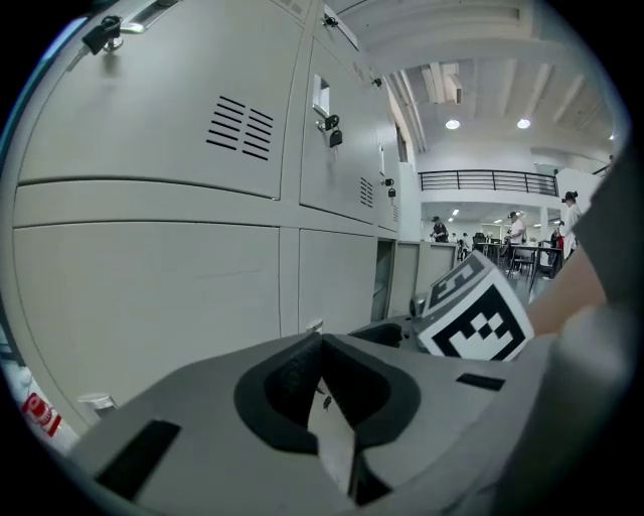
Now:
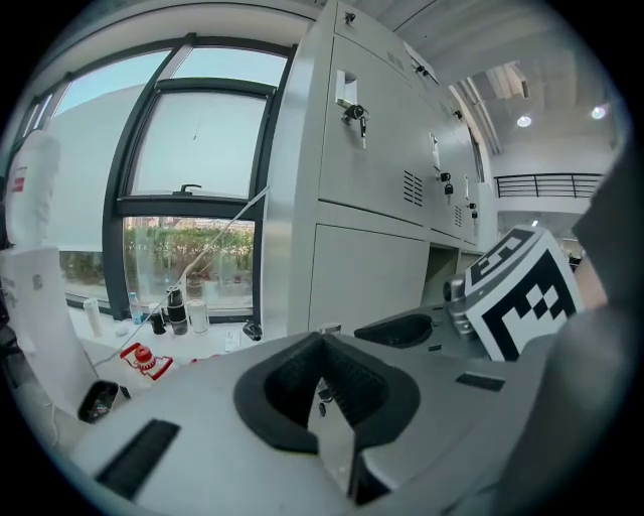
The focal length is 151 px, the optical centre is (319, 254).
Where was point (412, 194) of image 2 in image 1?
[237, 135]
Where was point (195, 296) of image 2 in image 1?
out of view
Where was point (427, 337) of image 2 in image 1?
on the gripper
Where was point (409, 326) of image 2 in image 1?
moved
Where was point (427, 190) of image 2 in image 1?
[289, 138]
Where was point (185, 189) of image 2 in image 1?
out of view
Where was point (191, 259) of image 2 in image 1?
out of view
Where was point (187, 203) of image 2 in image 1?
out of view
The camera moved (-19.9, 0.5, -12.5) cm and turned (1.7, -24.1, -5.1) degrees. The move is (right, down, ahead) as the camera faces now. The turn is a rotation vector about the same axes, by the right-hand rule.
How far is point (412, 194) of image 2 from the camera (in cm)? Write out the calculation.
Same point in image 1: (237, 135)
Lens distortion: too large to triangulate
Depth by eye ≈ 26.5 cm
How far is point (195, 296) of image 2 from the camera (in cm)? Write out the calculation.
Same point in image 1: out of view, so can't triangulate
Depth by eye ≈ 74.9 cm
